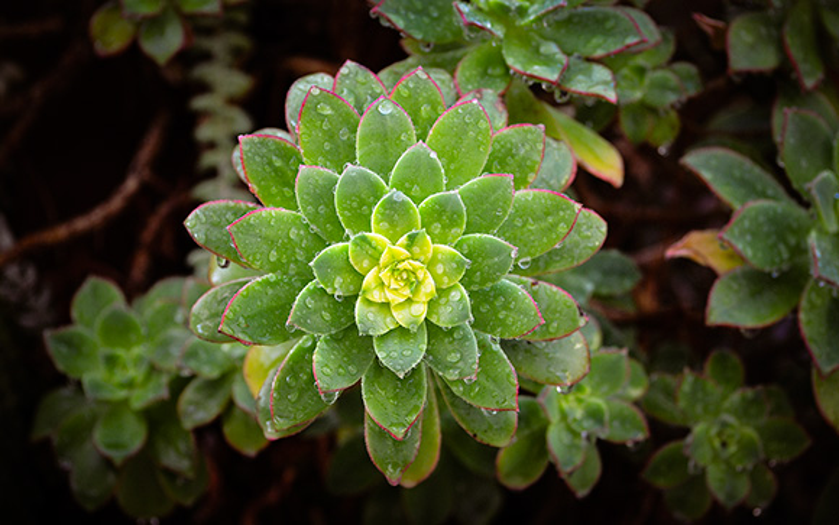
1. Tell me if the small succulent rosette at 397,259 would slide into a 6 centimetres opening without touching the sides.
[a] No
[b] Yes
a
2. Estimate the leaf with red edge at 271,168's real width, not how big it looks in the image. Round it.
2 centimetres.
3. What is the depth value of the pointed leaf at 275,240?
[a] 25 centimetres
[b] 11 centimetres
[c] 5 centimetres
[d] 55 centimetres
a
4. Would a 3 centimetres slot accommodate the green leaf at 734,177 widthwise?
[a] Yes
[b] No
a
